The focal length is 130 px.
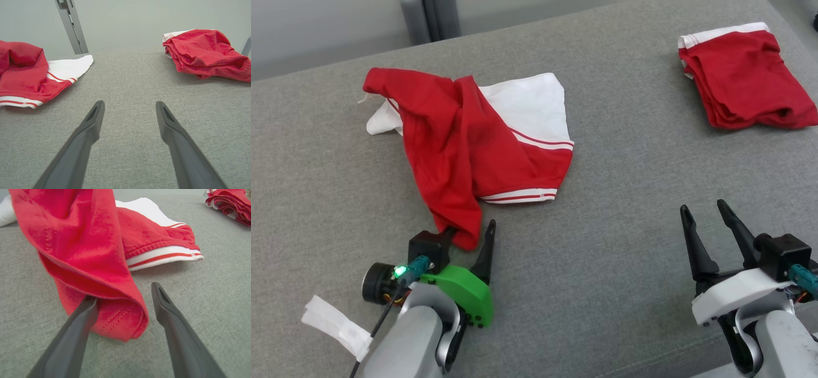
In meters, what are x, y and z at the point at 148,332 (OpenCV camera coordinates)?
(0.019, 0.040, 0.105)

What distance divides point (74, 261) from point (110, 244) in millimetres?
26

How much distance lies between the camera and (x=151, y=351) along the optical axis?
0.323 ft

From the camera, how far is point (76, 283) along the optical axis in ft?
0.258

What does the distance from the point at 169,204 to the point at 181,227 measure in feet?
0.516

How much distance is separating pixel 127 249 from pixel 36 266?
3.65 inches

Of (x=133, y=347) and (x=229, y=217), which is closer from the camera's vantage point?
(x=133, y=347)

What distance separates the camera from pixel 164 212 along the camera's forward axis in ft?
0.828

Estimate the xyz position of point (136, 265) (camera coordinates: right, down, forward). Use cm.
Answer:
(1.0, -1.7, 11.9)

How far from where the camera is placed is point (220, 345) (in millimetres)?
112

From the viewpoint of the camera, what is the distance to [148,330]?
10.6cm

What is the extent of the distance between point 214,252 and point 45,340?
23.4 centimetres

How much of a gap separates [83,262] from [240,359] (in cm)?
15.3

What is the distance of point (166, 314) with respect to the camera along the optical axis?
0.252 feet

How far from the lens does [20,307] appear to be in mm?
98

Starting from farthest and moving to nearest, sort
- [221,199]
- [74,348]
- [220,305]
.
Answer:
[221,199] > [220,305] > [74,348]

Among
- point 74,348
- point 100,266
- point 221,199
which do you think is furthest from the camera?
point 221,199

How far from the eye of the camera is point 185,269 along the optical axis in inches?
6.14

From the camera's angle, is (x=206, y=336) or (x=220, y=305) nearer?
(x=206, y=336)

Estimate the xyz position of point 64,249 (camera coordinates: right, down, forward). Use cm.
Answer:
(-4.0, -2.2, 8.2)

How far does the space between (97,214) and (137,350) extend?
0.345 feet

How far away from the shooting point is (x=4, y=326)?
0.291 feet
